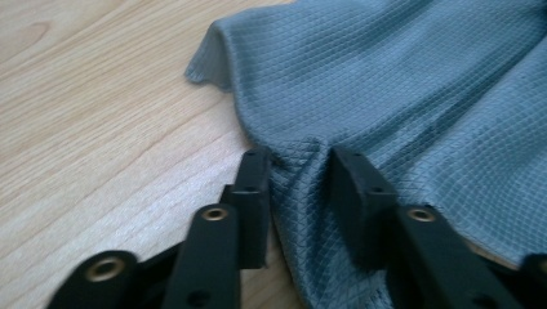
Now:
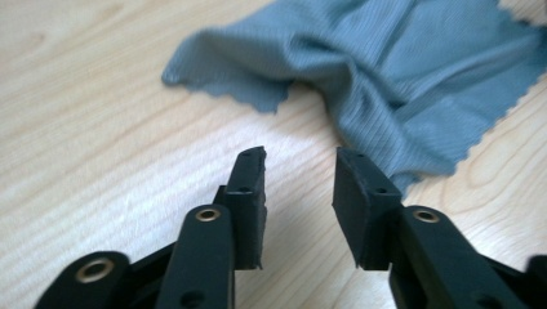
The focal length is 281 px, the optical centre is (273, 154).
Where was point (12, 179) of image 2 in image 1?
[21, 202]
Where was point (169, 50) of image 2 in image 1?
[195, 41]
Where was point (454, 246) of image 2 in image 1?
on the gripper
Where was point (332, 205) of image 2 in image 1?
hidden
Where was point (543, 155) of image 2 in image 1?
out of view
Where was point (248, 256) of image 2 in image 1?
on the gripper
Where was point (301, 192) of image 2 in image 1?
hidden
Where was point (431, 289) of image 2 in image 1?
on the gripper
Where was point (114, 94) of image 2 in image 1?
[133, 96]
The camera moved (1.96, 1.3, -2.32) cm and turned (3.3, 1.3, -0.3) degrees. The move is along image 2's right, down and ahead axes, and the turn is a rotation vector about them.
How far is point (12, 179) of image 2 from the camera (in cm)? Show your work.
In image 1: (21, 202)
Lens distortion: small
Corrected for the turn = (21, 202) rotated by (-3.3, -1.3, 0.3) degrees = (6, 219)
Disparity in y = 219 − 179 = 40 px
Pixels from centre = 219 − 154 = 65 px
Depth = (focal length × move down − pixels from centre × move ahead) ÷ disparity = (281 × 1.3 − 65 × (-2.32)) ÷ 40 = (365.3 − (-150.8)) ÷ 40 = 516.1 ÷ 40 = 12.9 cm
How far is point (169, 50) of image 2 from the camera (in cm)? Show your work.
In image 1: (195, 41)
Lens distortion: small
Corrected for the turn = (195, 41) rotated by (-3.3, -1.3, 0.3) degrees = (190, 58)
Disparity in x = 190 − 169 = 21 px
Pixels from centre = 190 − 273 = -83 px
Depth = (focal length × move right − pixels from centre × move ahead) ÷ disparity = (281 × 1.96 − (-83) × (-2.32)) ÷ 21 = (550.76 − 192.56) ÷ 21 = 358.2 ÷ 21 = 17.1 cm
